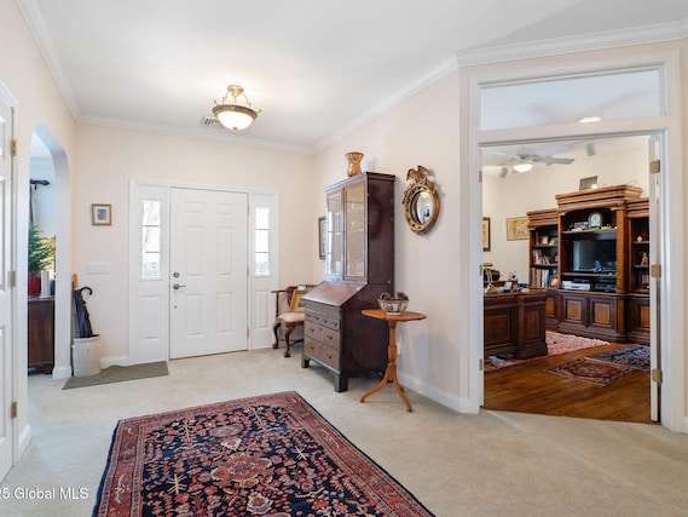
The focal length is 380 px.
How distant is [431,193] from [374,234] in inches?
27.5

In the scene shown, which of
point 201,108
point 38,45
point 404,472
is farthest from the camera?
point 201,108

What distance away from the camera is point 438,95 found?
130 inches

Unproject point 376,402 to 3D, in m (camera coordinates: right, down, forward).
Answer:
(0.28, 1.22, 3.25)

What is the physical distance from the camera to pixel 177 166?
15.7ft

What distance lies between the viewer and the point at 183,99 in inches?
155

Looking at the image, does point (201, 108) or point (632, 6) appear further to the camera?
point (201, 108)

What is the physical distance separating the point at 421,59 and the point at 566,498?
3147mm

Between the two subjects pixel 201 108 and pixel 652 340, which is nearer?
pixel 652 340

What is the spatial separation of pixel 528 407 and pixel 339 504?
1948 millimetres

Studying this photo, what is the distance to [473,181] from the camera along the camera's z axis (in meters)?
3.07

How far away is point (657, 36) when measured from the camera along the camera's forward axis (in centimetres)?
264

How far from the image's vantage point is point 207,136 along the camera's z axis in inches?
192

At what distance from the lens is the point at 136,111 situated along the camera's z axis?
4.25m

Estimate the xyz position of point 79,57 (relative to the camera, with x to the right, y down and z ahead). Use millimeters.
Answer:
(-2136, -1621, 3145)

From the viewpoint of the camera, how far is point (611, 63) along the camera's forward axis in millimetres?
2754

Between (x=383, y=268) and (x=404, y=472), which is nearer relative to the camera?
(x=404, y=472)

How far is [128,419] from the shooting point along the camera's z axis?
296 cm

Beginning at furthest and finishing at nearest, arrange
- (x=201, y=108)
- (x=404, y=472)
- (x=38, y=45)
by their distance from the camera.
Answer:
(x=201, y=108) > (x=38, y=45) > (x=404, y=472)

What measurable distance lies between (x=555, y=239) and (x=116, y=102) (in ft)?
22.1

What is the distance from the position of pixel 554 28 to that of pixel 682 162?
1.29 metres

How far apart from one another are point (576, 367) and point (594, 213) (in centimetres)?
292

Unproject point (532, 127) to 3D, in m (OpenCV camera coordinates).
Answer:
(1.45, -1.00, 2.92)
